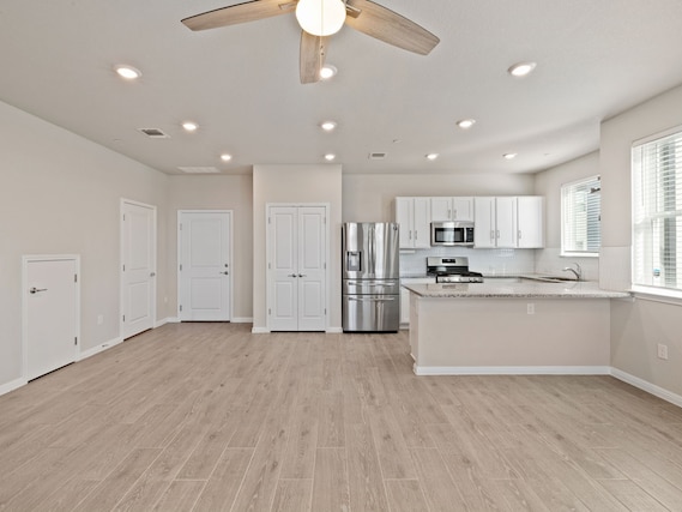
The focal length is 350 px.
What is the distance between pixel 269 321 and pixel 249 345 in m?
0.79

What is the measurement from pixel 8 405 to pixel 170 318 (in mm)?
3373

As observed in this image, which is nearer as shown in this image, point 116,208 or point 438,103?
point 438,103

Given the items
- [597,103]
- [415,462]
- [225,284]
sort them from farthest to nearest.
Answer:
[225,284] → [597,103] → [415,462]

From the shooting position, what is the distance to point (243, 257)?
6.26m

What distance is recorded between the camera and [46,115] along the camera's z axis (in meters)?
3.42

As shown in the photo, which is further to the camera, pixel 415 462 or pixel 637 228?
pixel 637 228

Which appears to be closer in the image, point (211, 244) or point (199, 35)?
point (199, 35)

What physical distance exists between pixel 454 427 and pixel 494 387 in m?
0.98

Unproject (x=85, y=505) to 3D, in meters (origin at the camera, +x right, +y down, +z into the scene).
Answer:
(-1.31, 1.28, 1.75)

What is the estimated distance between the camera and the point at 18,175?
3.29 metres

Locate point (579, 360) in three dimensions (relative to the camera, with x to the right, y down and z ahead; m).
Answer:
(2.50, 1.10, 3.67)

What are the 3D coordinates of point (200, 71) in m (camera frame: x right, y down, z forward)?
(-1.06, -1.40, 2.60)

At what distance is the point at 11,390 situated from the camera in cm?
315

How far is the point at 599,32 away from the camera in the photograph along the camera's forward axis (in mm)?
2178

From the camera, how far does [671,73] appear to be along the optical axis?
2.70 meters

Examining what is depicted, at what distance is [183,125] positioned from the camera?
12.2ft

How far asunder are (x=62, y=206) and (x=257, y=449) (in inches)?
139

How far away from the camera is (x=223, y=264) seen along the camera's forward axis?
20.5 ft

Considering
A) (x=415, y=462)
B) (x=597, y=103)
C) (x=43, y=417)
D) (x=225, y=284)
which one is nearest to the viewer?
(x=415, y=462)

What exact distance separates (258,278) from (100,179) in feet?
8.21

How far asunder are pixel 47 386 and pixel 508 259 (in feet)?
21.9

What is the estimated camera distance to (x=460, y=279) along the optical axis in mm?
5638
